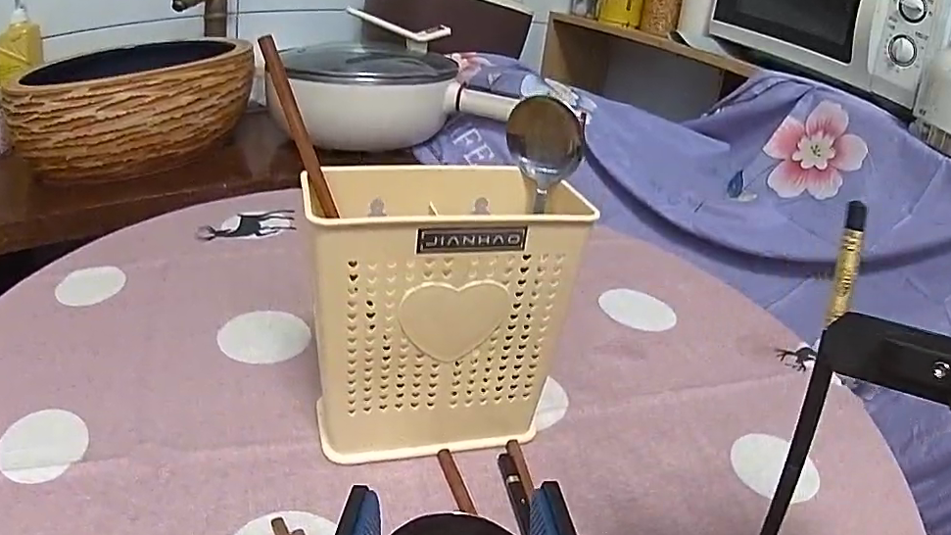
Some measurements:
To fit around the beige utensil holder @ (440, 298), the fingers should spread 0.13 m.
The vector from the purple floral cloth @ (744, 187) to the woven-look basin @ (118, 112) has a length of 0.85 m.
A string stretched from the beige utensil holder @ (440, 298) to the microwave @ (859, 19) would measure 0.88 m.
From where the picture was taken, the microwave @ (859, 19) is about 0.68 m away.
